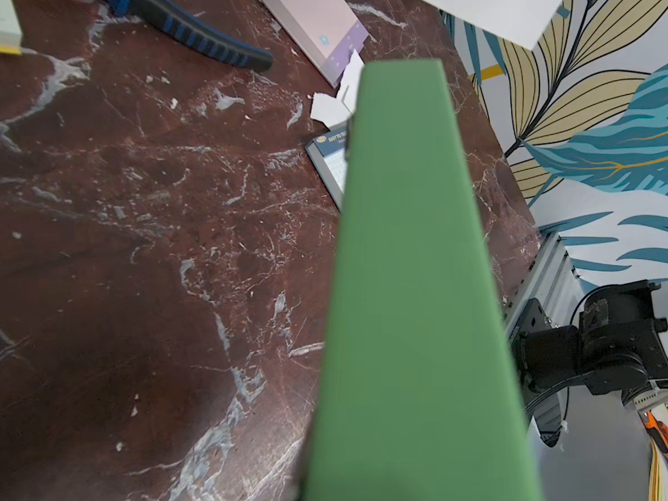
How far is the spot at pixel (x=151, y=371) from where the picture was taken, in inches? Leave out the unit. 7.9
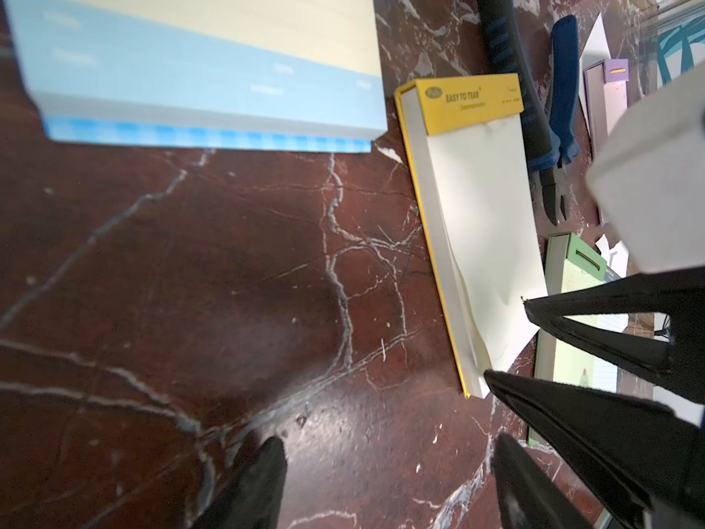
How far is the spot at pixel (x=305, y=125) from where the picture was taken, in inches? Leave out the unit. 4.0
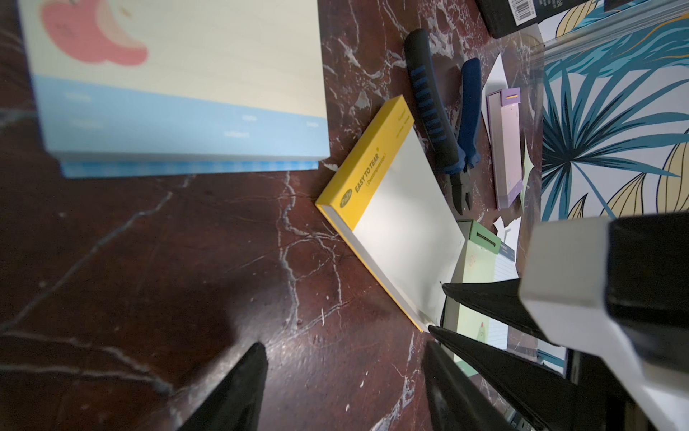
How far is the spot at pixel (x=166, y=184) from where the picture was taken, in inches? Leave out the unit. 3.4
